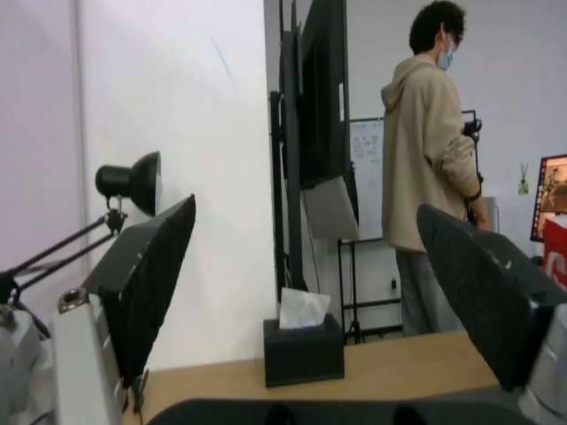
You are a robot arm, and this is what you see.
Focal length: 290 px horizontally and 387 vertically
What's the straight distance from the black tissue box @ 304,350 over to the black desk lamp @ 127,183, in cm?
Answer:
51.2 cm
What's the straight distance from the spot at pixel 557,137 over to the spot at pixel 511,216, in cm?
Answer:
94.6 cm
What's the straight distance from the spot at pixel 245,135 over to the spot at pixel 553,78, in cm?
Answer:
426.8 cm
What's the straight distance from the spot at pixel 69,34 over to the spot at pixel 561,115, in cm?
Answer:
468.6 cm
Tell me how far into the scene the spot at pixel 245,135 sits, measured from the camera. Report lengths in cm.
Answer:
86.4 cm
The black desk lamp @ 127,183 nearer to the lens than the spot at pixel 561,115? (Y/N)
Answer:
Y
